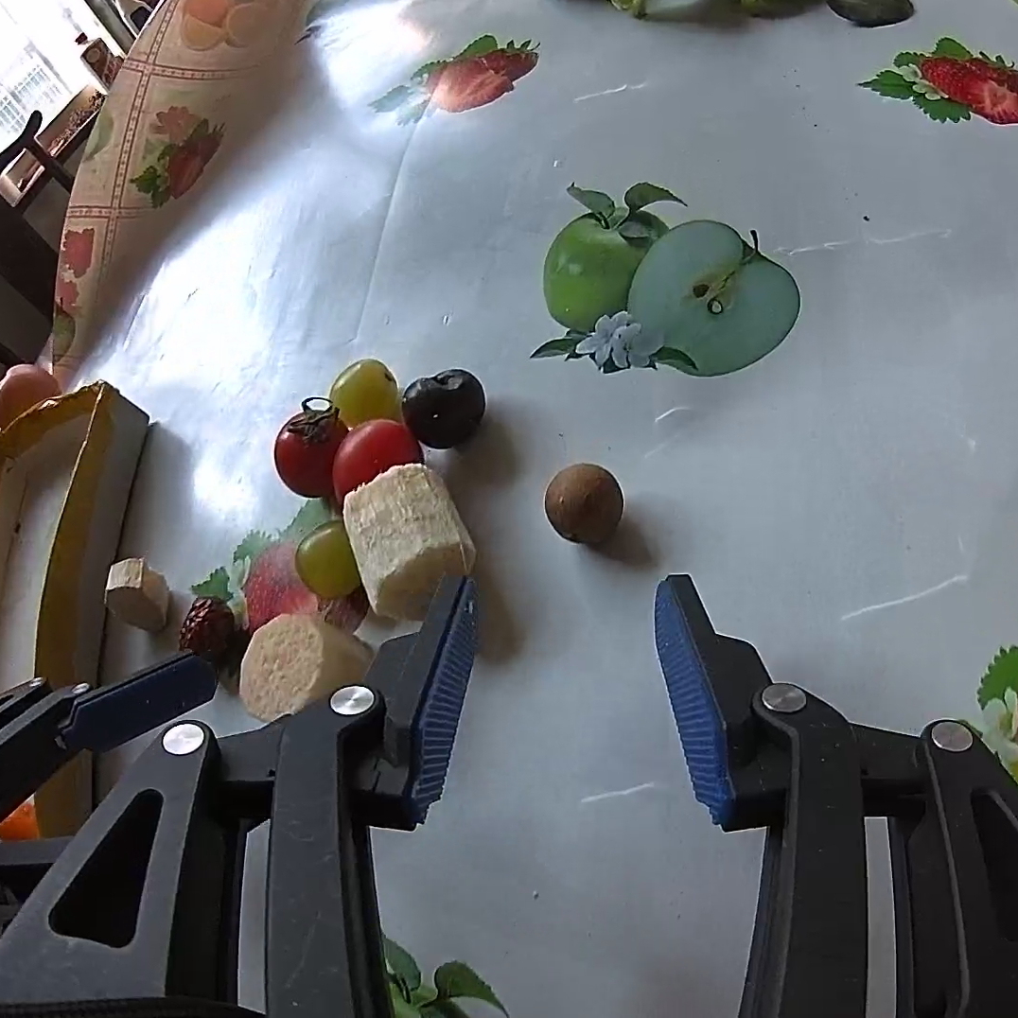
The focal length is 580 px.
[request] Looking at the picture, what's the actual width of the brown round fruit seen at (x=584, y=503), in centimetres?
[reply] 2.2 centimetres
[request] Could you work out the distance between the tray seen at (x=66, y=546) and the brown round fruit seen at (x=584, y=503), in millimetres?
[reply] 243 millimetres
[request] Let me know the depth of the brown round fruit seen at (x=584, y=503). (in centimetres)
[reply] 15.3 centimetres
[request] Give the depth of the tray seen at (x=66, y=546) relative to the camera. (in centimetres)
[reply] 19.5 centimetres
